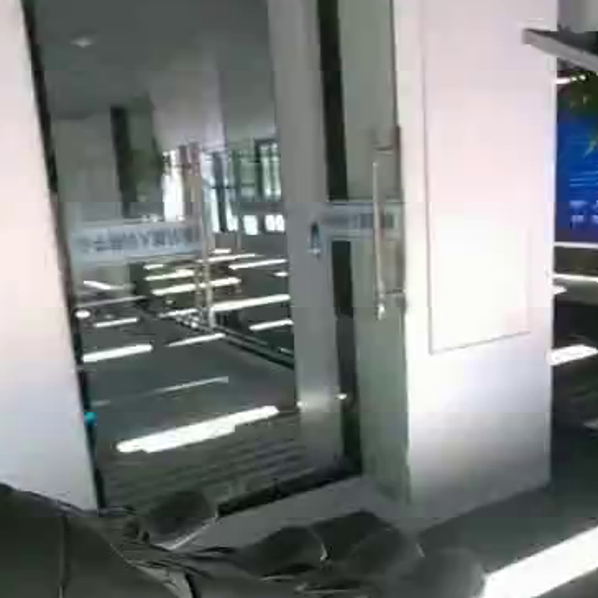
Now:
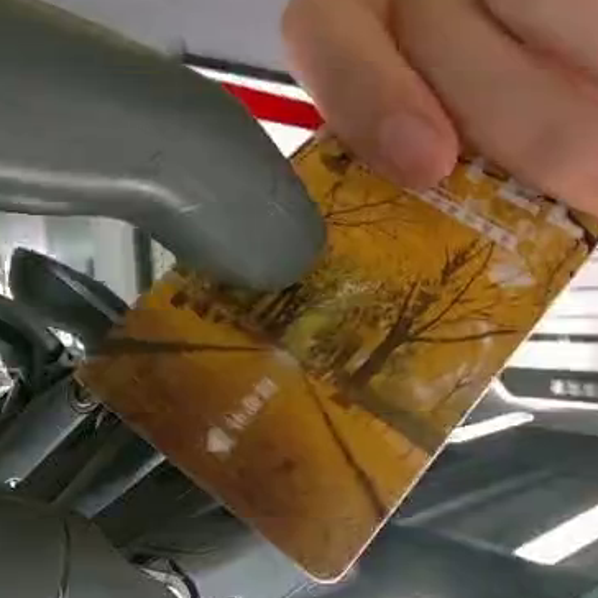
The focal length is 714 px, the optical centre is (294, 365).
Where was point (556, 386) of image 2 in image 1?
out of view
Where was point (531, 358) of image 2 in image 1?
out of view
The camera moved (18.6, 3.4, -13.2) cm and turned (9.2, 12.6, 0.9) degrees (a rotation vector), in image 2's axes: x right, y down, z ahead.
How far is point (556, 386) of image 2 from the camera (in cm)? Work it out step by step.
In image 1: out of view, so can't triangulate
Depth by eye: about 795.6 cm
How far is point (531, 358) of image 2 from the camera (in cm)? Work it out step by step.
In image 1: out of view, so can't triangulate
Depth by eye: about 811.7 cm
